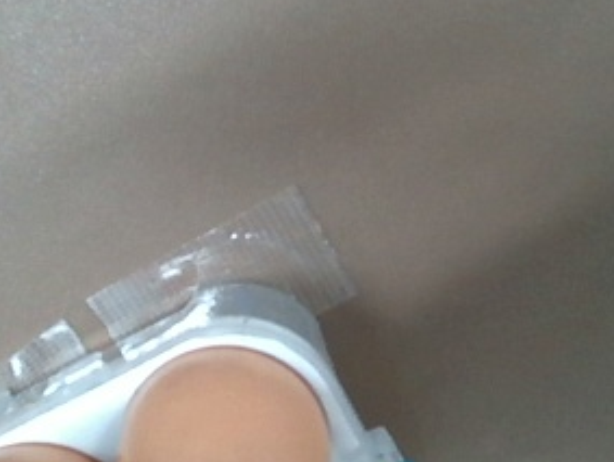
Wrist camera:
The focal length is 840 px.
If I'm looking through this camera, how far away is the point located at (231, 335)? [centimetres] 16.7
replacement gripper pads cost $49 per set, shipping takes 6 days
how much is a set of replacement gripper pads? A set of replacement gripper pads costs $49.
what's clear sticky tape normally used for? It's normally used to stick or hold things together.
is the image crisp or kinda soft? It's fairly soft and grainy, with little fine detail.
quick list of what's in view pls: White holder, orange round items, clear tape, brownish-grey surface
